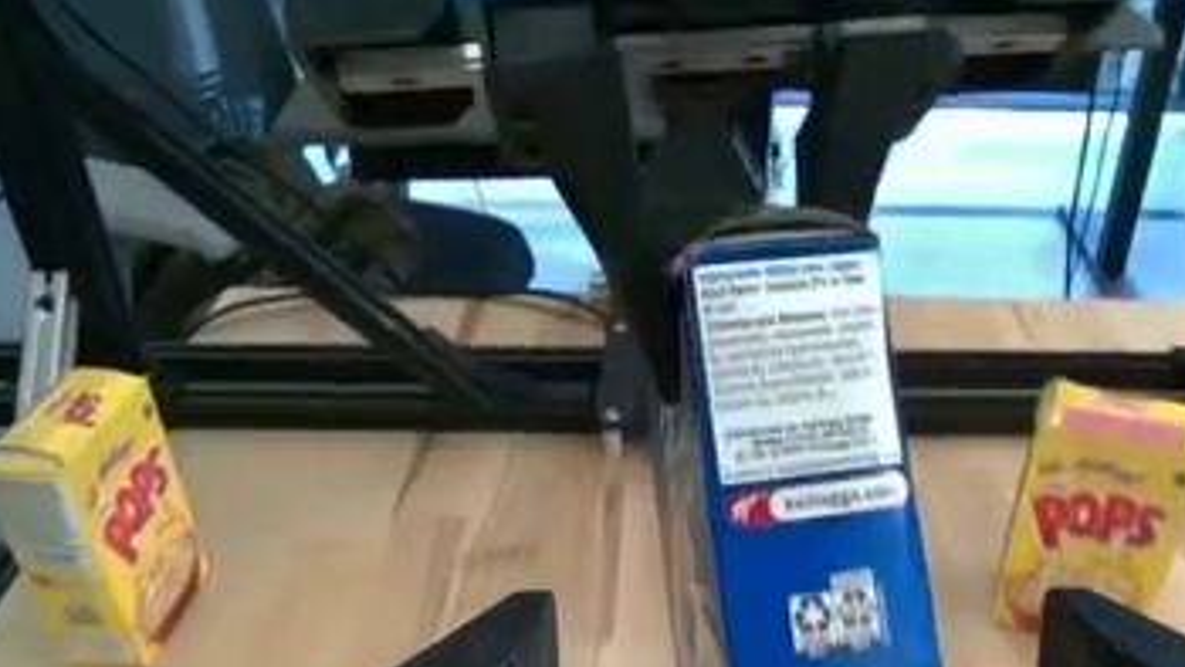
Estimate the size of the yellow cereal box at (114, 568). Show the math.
Actual size: about 13.6 cm
Edge pixels: (49, 395), (151, 664)
Size in the image = sqrt((151 - 49)^2 + (664 - 395)^2) = 288 px
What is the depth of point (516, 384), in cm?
69.3
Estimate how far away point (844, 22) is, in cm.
24.6
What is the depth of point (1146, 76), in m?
2.516
